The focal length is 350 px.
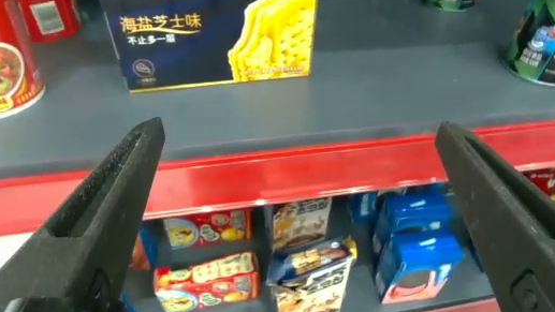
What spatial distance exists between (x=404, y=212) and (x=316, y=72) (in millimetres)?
335

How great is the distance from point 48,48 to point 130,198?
0.32m

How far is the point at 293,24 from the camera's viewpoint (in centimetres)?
27.3

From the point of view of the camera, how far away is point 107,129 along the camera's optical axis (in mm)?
253

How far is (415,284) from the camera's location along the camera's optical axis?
0.54 metres

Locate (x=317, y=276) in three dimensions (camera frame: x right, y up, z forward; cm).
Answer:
(5.1, -15.5, 45.2)

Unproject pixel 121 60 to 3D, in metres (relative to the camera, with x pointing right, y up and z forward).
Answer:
(-0.122, 0.075, 0.269)

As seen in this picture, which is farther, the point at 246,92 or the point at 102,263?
the point at 246,92

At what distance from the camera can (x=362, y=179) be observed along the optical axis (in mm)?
261

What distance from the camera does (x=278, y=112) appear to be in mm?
273

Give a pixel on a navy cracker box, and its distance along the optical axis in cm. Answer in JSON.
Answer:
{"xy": [214, 18], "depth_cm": 26.0}

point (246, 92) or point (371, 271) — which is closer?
point (246, 92)

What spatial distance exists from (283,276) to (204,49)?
0.958 ft

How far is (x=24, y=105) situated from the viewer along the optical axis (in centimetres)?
26.5

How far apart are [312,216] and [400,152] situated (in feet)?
1.17

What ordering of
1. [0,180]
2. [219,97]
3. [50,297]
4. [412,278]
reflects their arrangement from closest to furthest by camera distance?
[50,297]
[0,180]
[219,97]
[412,278]

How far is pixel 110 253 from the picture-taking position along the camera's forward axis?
83mm

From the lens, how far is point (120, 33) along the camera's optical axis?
0.840 ft
